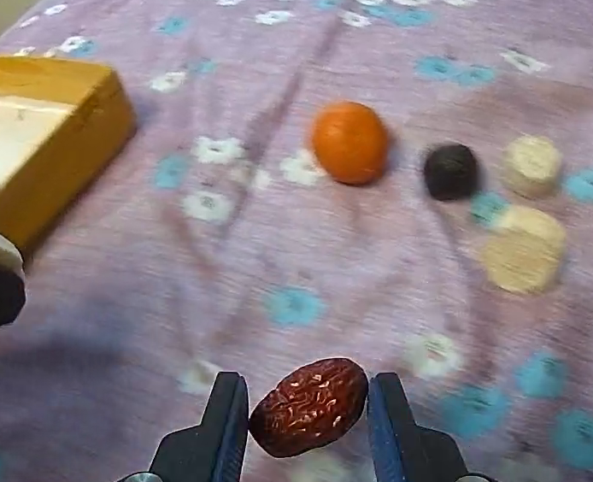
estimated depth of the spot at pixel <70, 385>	19 centimetres.
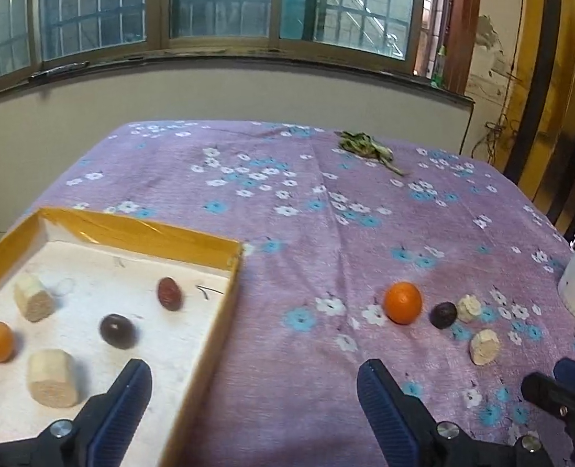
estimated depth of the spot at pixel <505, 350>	24 centimetres.
